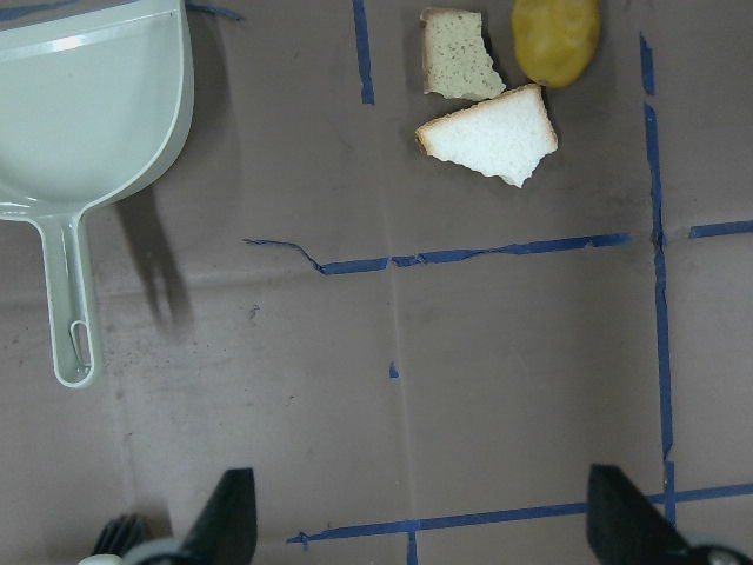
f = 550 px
How should I move, left or right, to get my gripper in line with the dustpan? left
How far in front of the tool tip does the dustpan sit along the gripper's pointing direction, ignoring sideways offset? 0.314 m
Does pointing the jaws straight at the dustpan require an upward or a downward shift in the gripper camera image? up
